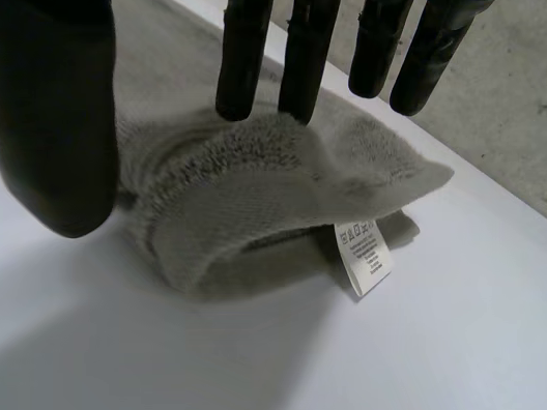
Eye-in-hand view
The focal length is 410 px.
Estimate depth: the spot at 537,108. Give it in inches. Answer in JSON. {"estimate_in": 21.1}
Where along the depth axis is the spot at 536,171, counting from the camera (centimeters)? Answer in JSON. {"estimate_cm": 55.7}
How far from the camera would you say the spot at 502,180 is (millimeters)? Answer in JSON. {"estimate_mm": 576}
